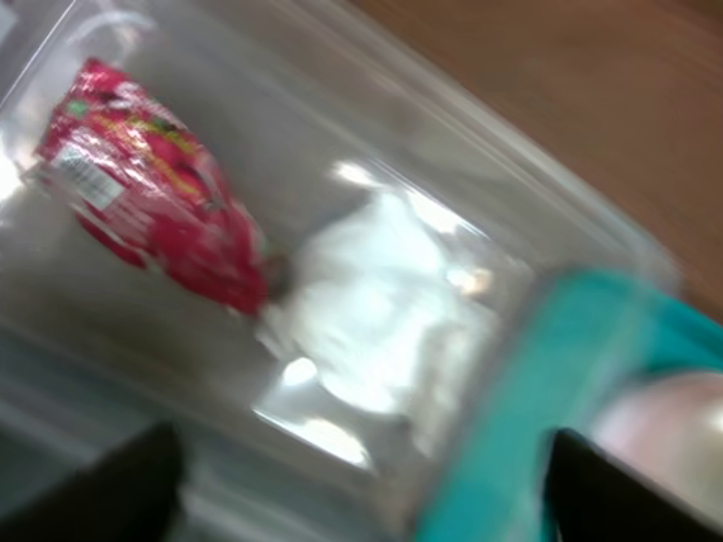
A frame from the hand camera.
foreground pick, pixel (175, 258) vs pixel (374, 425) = pixel (175, 258)
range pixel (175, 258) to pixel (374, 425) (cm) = 15
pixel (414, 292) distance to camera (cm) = 28
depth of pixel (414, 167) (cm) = 29
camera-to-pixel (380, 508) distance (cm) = 30
